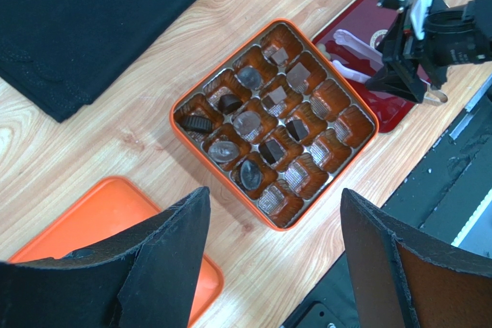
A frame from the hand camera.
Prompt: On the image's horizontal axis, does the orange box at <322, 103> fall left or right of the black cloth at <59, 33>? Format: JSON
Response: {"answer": "right"}

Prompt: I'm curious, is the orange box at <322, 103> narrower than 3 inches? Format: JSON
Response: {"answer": false}

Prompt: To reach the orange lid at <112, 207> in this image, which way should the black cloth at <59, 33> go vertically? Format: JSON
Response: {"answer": "down"}

